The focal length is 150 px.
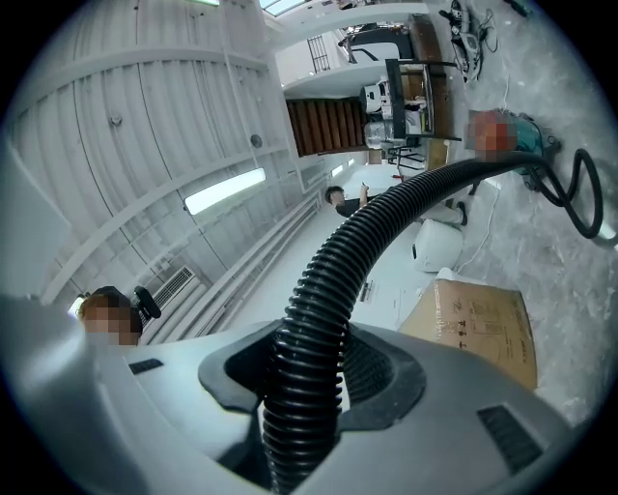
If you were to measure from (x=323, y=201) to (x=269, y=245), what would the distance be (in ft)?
8.271

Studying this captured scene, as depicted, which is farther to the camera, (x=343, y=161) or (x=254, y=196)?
(x=343, y=161)

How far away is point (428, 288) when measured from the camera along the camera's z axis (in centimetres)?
70.7

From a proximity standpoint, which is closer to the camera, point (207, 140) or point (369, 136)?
point (207, 140)

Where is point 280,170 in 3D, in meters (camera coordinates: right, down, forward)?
(-0.613, -1.584, 2.724)

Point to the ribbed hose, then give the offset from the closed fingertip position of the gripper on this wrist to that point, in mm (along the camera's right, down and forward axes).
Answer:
(315, 330), offset (10, -3, -24)

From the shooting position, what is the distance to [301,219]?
3.077m

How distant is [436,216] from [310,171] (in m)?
3.093

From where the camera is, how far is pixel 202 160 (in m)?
1.395

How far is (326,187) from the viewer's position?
424.9cm

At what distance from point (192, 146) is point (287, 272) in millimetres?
2131

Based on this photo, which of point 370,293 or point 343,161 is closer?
point 370,293

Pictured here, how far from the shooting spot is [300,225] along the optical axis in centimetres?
296.1

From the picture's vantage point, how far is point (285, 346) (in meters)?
0.079

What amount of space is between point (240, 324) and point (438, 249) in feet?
8.333

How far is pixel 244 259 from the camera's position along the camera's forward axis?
6.089 feet

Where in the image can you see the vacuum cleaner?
(517, 135)

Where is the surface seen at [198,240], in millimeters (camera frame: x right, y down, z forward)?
(-1399, -105, 1556)

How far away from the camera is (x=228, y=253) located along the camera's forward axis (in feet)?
6.506
